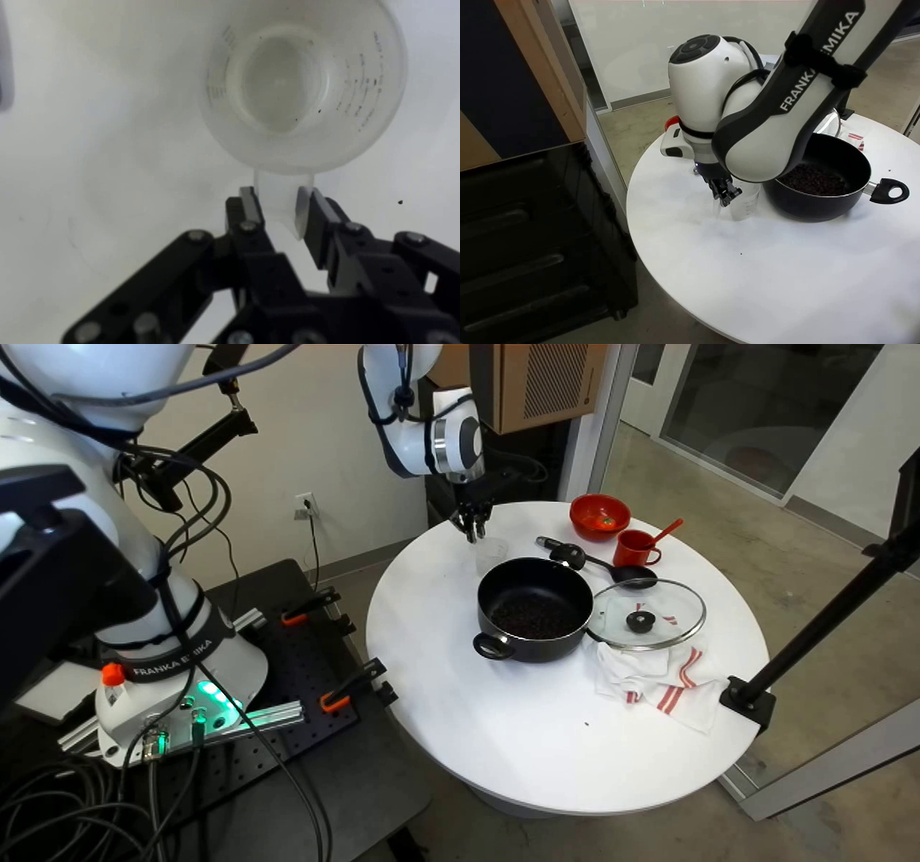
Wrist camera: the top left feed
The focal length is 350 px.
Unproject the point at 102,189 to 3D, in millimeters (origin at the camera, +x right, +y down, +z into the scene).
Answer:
(-95, 13, 259)

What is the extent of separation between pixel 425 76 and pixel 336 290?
0.600ft

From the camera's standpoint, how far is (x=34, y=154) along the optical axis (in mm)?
254

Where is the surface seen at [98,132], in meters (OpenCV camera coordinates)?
(-0.095, -0.029, 0.250)

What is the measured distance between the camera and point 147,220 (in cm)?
26.3

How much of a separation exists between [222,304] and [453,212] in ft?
0.598

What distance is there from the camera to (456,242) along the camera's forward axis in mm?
262

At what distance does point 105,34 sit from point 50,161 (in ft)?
0.330

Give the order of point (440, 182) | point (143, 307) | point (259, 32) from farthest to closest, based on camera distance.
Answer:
point (440, 182) → point (259, 32) → point (143, 307)

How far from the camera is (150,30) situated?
23.6 cm

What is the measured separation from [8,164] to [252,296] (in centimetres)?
24.0

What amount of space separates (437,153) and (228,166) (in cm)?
14.5

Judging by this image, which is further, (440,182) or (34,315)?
(34,315)

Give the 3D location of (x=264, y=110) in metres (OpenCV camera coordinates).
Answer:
(0.023, -0.042, 0.239)

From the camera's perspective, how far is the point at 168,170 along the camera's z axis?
0.255m

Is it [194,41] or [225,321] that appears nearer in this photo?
[194,41]

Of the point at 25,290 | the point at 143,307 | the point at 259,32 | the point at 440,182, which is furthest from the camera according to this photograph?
the point at 25,290

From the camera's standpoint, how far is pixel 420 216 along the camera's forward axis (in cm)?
25.9

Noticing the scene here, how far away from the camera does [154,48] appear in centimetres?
23.8

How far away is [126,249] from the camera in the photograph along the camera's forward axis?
26.8cm

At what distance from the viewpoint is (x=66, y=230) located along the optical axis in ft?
0.872

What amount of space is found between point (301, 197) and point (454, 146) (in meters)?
0.152
